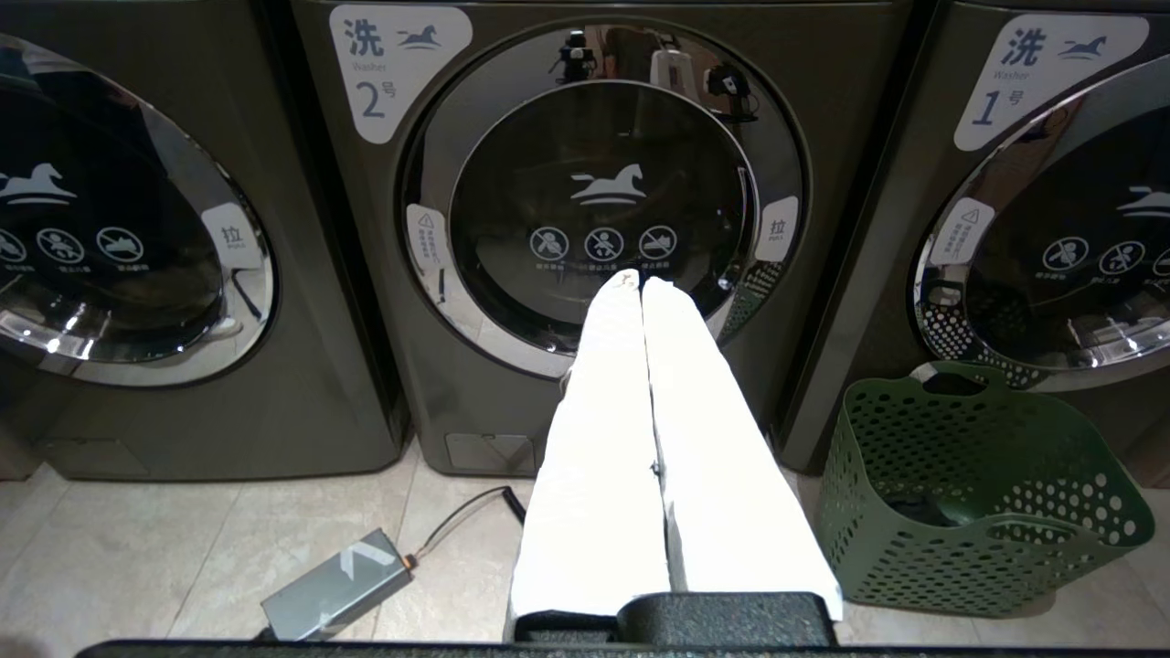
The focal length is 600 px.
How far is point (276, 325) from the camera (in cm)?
91.2
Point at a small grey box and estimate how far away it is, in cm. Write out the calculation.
Pixel: (323, 601)
Endpoints: (318, 566), (354, 621)
Apparent size = √((354 - 318)² + (621 - 566)²) = 66 px
Real size ≈ 11.0 cm
Distance = focal length × real size / apparent size = 600 × 11.0 / 66 = 100.0 cm
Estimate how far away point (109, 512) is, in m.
1.130
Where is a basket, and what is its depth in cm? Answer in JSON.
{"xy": [981, 496], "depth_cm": 109.6}
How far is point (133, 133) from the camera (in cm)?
70.1
